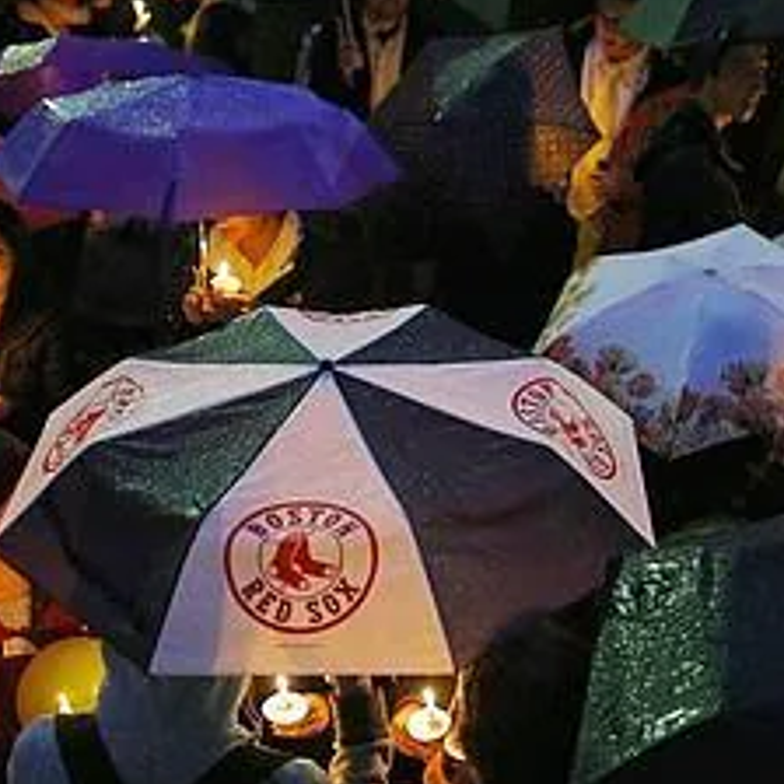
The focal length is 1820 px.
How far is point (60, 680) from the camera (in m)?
4.160
